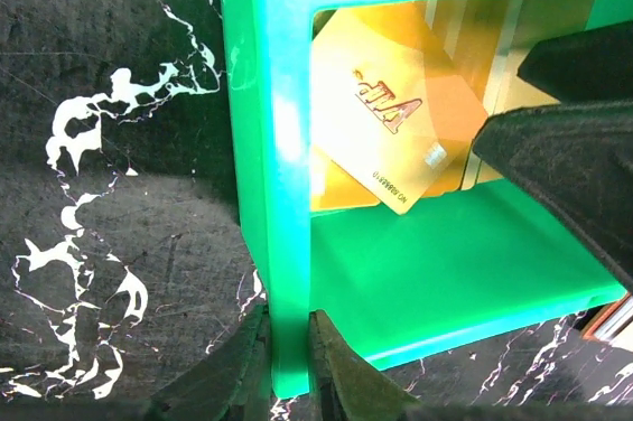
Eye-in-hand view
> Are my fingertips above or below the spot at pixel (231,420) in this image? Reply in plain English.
The fingertips appear above the spot at pixel (231,420) in the image.
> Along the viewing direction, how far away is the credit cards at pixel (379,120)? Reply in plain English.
17.4 cm from the camera.
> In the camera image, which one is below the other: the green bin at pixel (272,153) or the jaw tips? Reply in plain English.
In the camera image, the jaw tips are below the green bin at pixel (272,153).
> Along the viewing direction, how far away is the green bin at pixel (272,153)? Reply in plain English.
9.8 cm from the camera.
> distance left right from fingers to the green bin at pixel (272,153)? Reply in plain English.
Probably 0.2 cm to the left.
